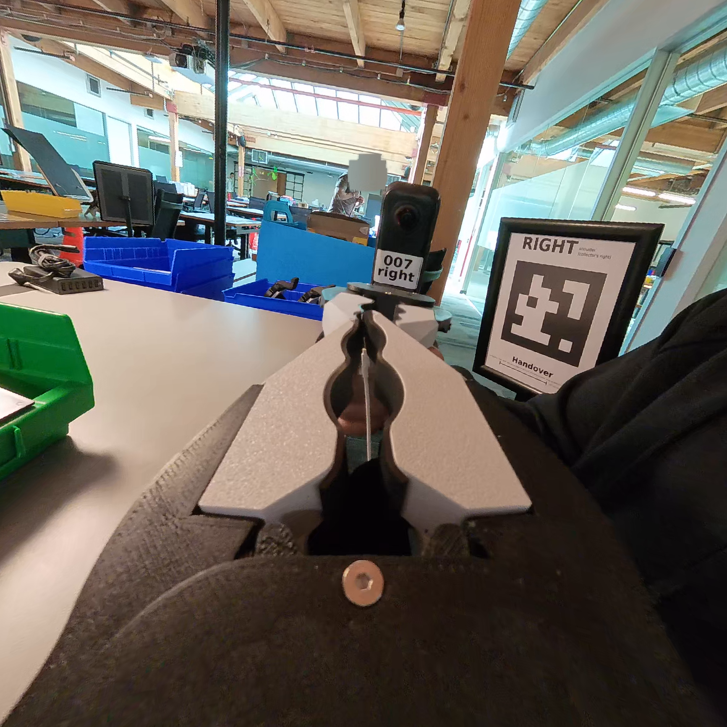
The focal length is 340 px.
Q1. Can you see whether pixel (x=524, y=45) or pixel (x=653, y=68) is farther from the camera? Reply in plain English.
A1. Probably pixel (x=524, y=45).

Q2. What's the range from the camera to pixel (x=388, y=89)? Reply in plain English.
A2. About 486 cm.

Q3. Pixel (x=613, y=377) to pixel (x=613, y=189), how far? Reply in plain English.
A3. It's about 288 cm.

Q4. Tell me the distance from the viewpoint to pixel (x=613, y=377). Reply in plain English.
A4. Somewhere near 35 cm.

Q5. Depth reading at pixel (x=613, y=189)? Reply in plain English.
A5. 242 cm from the camera.

Q6. Could you check if pixel (x=702, y=588) is closer to the camera than 12 cm? Write 1 for yes and 0 for no.
A6. 0

Q7. the depth at pixel (x=666, y=456)? Reply in plain English.
A7. About 24 cm from the camera.

